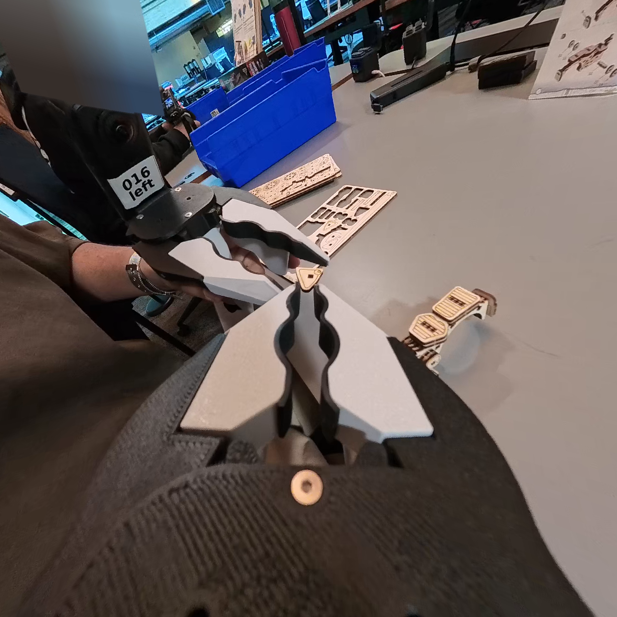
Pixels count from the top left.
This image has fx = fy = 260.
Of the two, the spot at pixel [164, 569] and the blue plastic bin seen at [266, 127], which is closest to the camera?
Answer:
The spot at pixel [164, 569]
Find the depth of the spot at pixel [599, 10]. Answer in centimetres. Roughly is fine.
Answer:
26 centimetres
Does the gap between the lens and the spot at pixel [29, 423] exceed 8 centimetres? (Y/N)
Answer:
Y
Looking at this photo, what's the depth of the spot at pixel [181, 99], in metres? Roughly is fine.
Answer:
3.82 metres
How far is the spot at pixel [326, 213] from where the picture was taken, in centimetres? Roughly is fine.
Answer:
34 centimetres
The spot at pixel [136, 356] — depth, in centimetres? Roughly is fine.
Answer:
27 centimetres
